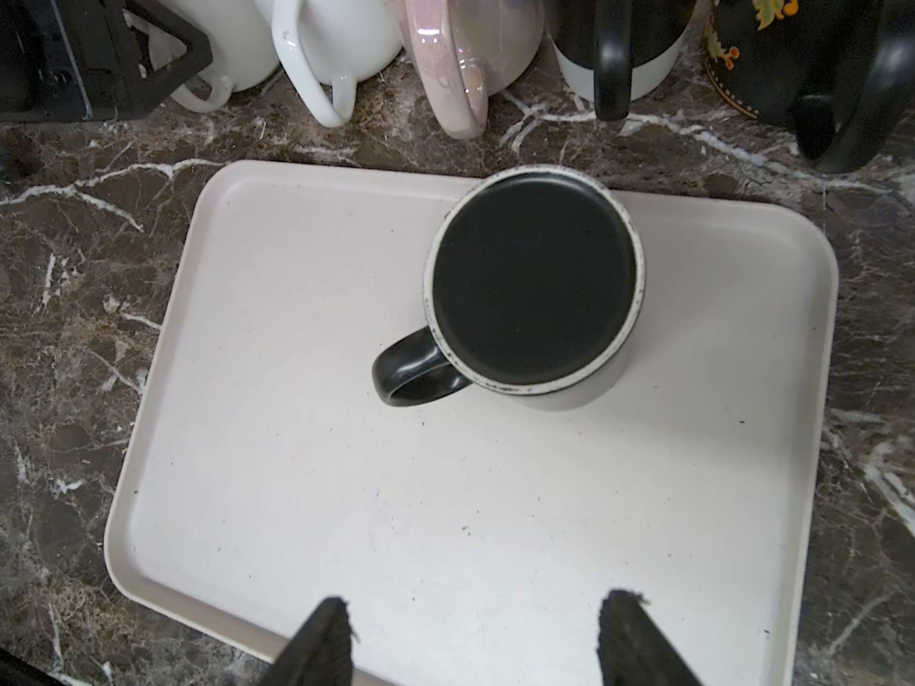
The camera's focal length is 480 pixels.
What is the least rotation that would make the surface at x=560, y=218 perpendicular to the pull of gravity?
4°
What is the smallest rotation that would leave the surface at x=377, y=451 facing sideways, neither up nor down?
90°
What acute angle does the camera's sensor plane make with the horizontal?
20°
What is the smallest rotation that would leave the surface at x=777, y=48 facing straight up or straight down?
88°
